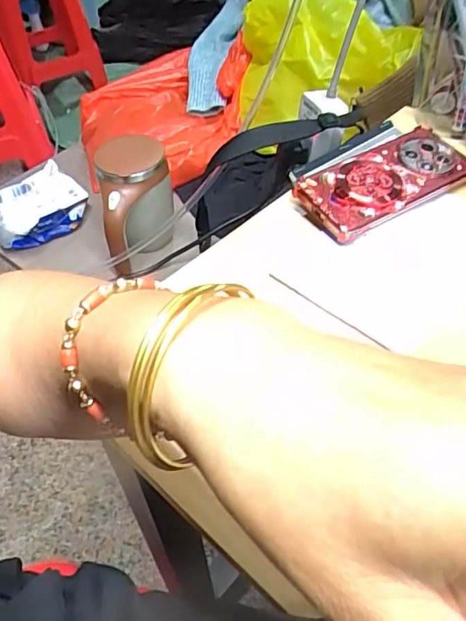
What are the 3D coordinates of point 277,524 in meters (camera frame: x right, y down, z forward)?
(0.009, 0.045, 0.111)

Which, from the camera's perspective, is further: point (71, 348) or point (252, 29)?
point (252, 29)

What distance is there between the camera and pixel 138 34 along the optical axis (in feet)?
7.322

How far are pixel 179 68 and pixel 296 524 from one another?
34.67 inches

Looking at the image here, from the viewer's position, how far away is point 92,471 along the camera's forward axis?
1.082 metres

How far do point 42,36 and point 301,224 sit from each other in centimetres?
208.0

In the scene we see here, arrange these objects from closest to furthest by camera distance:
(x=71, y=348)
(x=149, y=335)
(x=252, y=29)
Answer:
(x=149, y=335) → (x=71, y=348) → (x=252, y=29)

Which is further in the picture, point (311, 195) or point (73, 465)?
point (73, 465)

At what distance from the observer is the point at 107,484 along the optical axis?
42.02 inches

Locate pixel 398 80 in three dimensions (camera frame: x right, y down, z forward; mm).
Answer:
(206, -284, 665)

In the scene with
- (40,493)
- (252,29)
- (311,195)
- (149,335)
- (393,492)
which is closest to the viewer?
(393,492)

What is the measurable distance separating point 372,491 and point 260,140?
0.521 metres

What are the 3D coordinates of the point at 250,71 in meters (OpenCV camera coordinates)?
(0.027, -0.359, 0.804)

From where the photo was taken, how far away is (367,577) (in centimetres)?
10.4

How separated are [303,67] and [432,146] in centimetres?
26.4

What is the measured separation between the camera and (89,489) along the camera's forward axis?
3.478 feet

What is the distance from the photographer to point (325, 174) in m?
0.479

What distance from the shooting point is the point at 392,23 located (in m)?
0.821

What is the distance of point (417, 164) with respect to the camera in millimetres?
501

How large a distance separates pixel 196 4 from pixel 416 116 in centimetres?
217.4

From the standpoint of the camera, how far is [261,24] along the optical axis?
0.733m

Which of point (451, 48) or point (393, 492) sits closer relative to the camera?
point (393, 492)

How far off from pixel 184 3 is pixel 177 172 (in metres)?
1.983
